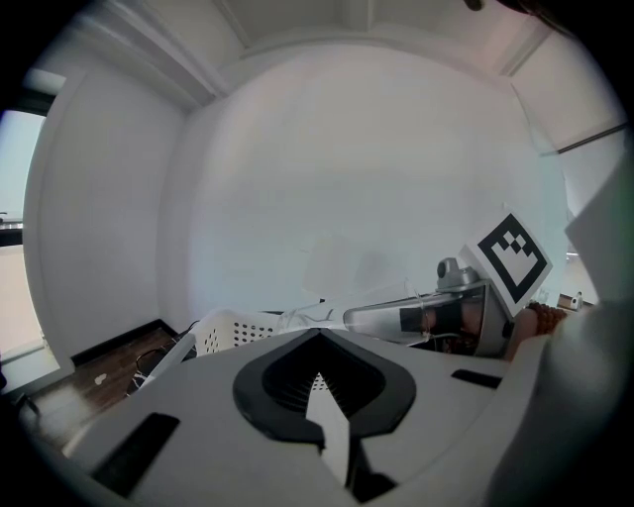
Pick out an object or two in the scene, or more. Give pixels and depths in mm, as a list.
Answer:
- perforated basket [233,330]: 246 mm

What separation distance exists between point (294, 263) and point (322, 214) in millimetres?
257

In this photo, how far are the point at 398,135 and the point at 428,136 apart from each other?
15.9 cm

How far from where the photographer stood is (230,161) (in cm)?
69.3

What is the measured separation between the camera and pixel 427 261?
0.579 metres

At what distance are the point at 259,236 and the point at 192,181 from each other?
25.75 inches

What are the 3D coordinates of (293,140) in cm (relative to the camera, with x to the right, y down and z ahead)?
(-11.7, -55.5, 62.5)

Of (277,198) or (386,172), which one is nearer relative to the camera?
(386,172)

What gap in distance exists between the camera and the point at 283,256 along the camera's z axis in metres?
0.690

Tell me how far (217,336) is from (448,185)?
95.9cm

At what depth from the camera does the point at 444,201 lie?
53.8cm

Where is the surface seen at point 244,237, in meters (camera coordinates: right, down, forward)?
(-0.375, -0.083, 0.718)

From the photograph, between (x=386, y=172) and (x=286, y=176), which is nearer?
(x=386, y=172)

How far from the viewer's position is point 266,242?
0.698 metres

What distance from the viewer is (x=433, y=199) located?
54.7 centimetres

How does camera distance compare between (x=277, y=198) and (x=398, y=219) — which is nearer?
(x=398, y=219)

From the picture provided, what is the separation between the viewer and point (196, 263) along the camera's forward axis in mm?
799

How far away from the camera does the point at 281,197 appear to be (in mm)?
664
